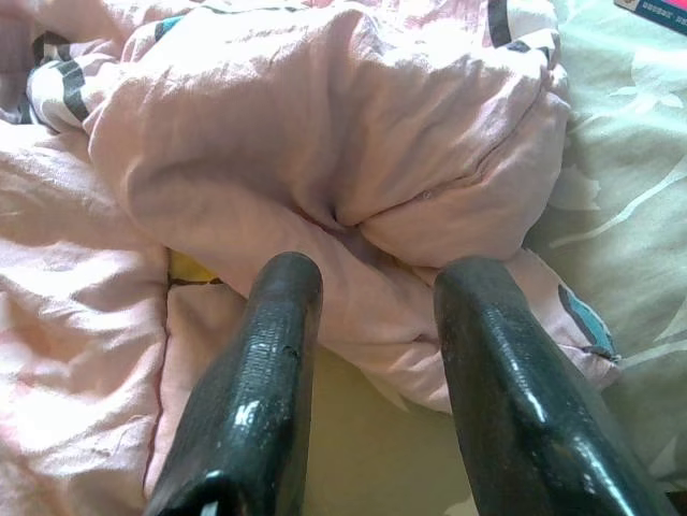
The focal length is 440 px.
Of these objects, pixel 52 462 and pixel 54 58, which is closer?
pixel 52 462

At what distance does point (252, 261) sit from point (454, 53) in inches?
4.54

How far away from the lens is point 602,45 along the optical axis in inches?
9.97

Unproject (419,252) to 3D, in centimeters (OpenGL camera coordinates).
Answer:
(3.2, 0.2, -18.7)

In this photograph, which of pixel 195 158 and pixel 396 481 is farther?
pixel 396 481

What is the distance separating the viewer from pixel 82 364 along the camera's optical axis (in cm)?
17.9

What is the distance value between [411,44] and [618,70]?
15.8 centimetres

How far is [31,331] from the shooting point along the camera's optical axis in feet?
0.633

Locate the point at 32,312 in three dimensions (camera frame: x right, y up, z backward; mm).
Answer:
(-138, -24, -187)

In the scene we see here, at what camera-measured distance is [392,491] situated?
193mm

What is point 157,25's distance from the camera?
19.0 centimetres

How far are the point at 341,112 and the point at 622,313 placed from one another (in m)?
0.154

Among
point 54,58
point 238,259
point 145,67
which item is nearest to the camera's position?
point 145,67

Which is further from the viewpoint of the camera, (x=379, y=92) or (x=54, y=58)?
(x=54, y=58)

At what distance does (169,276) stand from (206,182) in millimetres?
63

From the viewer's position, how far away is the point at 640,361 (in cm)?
18.8

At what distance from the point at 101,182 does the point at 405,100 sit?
0.142m

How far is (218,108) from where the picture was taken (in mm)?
151

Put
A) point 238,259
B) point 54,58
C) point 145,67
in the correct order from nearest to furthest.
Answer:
point 145,67
point 238,259
point 54,58

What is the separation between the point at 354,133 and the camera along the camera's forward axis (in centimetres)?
16.6

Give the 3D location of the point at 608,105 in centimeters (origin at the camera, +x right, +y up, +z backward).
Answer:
(14.6, 8.4, -23.6)

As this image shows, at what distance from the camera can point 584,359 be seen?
6.78 inches

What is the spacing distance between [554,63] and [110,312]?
23.6 centimetres
